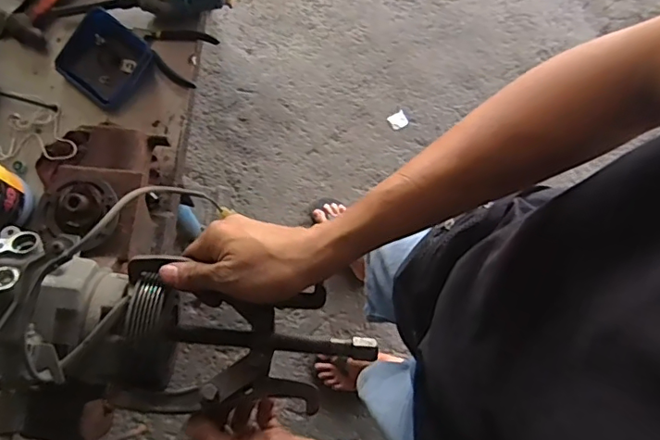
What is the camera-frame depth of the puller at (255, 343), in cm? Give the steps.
Opposite edges: (140, 318), (376, 359)
Physical span across the view ≈ 20.1 cm
Apparent span = sqrt((376 - 140)^2 + (359 - 318)^2) = 240 px
Focal length ≈ 520 px
Distance = focal length * physical span / apparent span = 520 * 20.1 / 240 = 43.5 cm
